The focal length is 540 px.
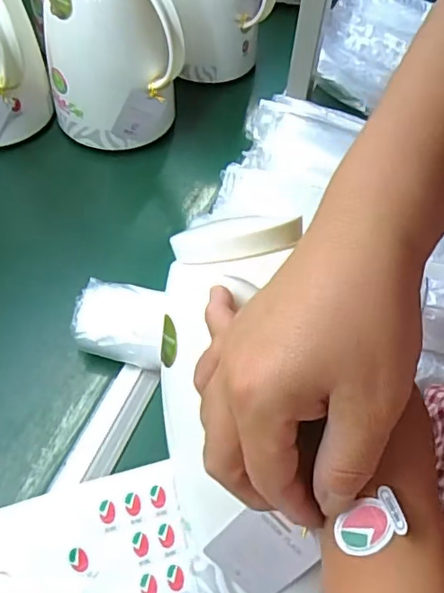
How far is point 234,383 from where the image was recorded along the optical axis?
20.5 centimetres

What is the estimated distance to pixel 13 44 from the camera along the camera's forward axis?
608 millimetres

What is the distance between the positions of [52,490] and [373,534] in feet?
1.168

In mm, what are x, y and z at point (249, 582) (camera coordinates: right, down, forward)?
(18, 176, 345)

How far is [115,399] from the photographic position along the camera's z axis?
0.549 metres

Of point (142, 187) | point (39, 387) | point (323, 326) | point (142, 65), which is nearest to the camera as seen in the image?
point (323, 326)

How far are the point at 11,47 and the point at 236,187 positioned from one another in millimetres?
302

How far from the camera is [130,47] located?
62.7 cm

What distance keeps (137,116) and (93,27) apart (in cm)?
12.0

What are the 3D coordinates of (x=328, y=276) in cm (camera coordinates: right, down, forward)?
(3.9, -0.8, 19.7)

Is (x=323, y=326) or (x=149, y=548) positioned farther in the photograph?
(x=149, y=548)

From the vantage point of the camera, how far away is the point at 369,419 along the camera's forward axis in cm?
19.2

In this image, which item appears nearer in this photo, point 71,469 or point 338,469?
point 338,469

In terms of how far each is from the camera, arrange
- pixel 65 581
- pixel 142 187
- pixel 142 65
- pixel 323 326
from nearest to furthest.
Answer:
pixel 323 326 → pixel 65 581 → pixel 142 65 → pixel 142 187

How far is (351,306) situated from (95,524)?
381 millimetres

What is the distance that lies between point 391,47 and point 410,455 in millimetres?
865

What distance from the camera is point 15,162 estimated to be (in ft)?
2.383

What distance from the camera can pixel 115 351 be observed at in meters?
0.549

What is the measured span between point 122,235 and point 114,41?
22.9cm

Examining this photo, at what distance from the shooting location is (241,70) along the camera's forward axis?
0.829 m

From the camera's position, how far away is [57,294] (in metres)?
0.636

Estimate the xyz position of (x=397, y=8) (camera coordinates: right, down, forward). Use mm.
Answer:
(340, -556, 998)
